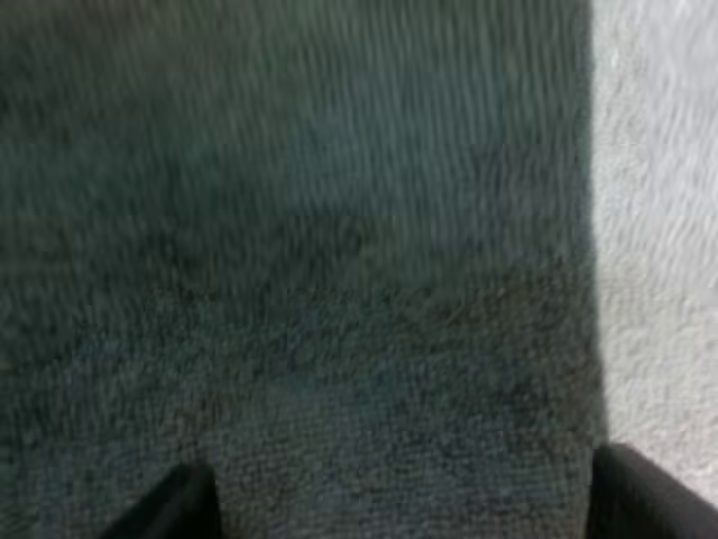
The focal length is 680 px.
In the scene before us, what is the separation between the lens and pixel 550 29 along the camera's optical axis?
116 mm

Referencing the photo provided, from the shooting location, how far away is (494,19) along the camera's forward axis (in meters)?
0.115

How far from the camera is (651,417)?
0.459 ft

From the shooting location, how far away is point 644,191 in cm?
12.6

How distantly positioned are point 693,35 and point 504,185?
0.132ft

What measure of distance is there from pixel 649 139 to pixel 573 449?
6.2 centimetres

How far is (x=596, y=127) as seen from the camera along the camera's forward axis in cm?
12.2

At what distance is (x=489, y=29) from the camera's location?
0.378ft

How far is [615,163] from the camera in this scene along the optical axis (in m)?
0.124

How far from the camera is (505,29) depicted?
0.115 m

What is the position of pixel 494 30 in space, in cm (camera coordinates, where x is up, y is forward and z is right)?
(4.2, 11.5, 2.0)

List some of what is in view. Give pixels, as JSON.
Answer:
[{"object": "towel", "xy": [315, 282]}]

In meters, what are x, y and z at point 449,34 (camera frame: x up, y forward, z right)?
(0.041, 0.115, 0.012)

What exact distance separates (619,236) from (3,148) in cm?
11.0

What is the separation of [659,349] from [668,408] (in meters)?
0.013
